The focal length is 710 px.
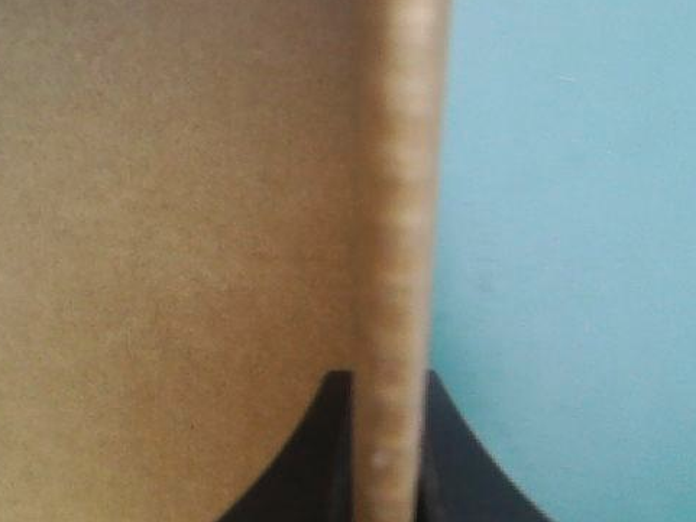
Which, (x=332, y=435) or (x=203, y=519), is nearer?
(x=332, y=435)

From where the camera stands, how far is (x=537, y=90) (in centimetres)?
30.6

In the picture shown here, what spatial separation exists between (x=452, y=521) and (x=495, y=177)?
0.802 ft

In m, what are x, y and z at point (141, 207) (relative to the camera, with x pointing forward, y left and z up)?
(0.169, 0.048, 0.013)

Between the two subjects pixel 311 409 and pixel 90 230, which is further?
pixel 90 230

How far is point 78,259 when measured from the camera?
0.571 ft

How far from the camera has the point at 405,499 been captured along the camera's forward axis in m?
0.089

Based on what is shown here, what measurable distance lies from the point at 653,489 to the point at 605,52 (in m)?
0.184

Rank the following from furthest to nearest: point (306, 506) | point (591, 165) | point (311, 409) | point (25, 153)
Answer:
1. point (591, 165)
2. point (25, 153)
3. point (311, 409)
4. point (306, 506)

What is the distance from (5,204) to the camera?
0.171 metres

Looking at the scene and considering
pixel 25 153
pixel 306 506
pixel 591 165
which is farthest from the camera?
pixel 591 165

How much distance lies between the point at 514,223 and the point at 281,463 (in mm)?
233

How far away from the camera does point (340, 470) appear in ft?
0.289

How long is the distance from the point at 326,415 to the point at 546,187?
8.98 inches

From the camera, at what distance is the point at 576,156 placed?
1.001 feet

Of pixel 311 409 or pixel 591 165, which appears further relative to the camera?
pixel 591 165

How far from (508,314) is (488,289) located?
1.3cm

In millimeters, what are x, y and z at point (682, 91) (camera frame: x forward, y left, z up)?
(306, -146, 74)

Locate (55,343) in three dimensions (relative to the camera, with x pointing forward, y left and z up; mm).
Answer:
(182, 72, -20)

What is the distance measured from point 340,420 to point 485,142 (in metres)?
0.228

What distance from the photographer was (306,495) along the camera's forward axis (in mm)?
82

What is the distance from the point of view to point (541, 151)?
306 millimetres

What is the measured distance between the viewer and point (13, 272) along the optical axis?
177 millimetres
